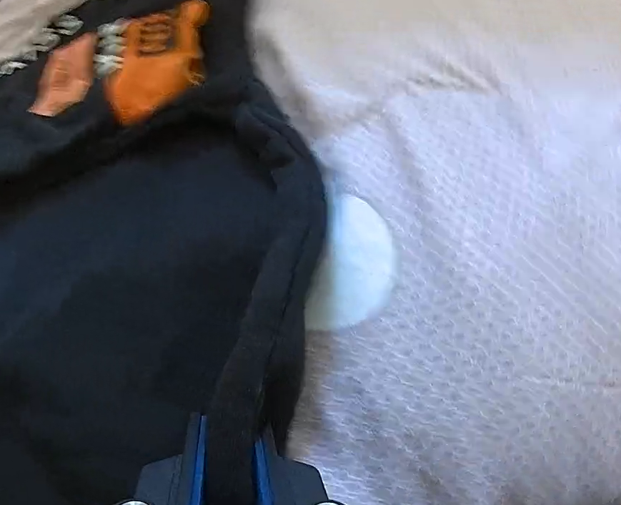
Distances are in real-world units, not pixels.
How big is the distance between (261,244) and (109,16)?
0.263m

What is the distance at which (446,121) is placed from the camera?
0.183 metres

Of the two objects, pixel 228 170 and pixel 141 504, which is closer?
pixel 141 504

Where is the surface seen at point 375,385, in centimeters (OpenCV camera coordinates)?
(2.3, 4.3, 14.1)

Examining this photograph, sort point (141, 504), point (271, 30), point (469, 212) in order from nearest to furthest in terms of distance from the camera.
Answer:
1. point (141, 504)
2. point (469, 212)
3. point (271, 30)

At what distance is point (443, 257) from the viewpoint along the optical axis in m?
0.155

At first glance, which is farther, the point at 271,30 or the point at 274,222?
the point at 271,30

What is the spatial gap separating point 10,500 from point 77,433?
5.0cm

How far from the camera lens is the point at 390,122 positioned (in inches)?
7.37

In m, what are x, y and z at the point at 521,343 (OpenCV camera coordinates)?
(0.074, 0.028, 0.138)

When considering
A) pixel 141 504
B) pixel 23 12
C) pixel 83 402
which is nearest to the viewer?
pixel 141 504

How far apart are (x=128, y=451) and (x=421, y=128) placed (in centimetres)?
17.3

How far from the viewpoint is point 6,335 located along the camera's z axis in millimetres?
154

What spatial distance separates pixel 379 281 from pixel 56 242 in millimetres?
149

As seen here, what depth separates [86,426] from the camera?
135mm

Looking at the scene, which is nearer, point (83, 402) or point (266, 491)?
point (266, 491)

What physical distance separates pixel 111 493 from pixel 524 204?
7.40 inches

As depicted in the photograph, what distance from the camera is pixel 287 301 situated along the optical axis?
138mm

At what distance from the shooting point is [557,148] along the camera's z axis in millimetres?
167

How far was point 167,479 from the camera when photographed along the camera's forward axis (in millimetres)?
80

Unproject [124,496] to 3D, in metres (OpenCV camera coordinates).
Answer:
(-0.062, 0.083, 0.123)

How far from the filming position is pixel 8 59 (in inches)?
12.54

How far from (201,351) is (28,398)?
0.077 metres
